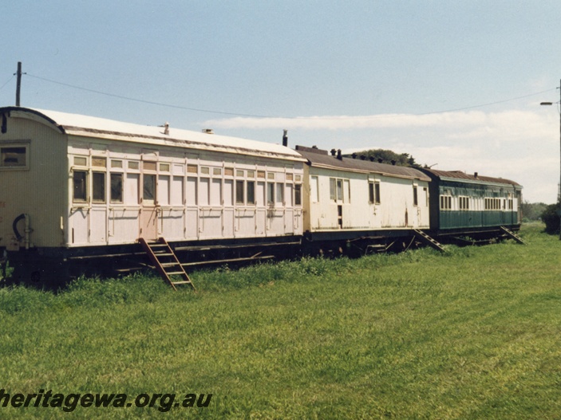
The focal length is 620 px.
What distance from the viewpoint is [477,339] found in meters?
8.76

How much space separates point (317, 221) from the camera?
21813 millimetres

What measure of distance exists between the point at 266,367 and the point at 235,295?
263 inches

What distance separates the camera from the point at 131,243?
583 inches

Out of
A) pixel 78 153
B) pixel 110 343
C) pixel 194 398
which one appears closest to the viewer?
pixel 194 398

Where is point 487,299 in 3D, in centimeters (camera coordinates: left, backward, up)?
(-418, -1272, -181)

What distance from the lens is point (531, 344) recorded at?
27.4ft

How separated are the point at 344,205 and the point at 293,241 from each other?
335cm

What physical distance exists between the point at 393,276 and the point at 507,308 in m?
5.57

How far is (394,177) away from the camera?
27942 mm

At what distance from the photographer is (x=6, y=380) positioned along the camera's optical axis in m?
6.56

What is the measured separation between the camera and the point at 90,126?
1397cm

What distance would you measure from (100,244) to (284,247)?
26.7 feet

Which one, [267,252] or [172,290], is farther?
[267,252]

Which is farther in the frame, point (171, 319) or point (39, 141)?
point (39, 141)

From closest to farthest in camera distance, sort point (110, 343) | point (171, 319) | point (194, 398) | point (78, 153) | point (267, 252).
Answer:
1. point (194, 398)
2. point (110, 343)
3. point (171, 319)
4. point (78, 153)
5. point (267, 252)

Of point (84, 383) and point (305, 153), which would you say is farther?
point (305, 153)

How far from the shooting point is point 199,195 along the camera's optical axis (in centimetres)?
1685

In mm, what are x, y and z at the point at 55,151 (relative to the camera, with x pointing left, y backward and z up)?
(4916, -13524, 1273)

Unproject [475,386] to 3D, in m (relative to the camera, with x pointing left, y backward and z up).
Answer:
(-1.97, -6.37, -1.80)

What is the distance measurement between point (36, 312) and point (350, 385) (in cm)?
669

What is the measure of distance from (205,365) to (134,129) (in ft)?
30.6

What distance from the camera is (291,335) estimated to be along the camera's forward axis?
29.3 ft
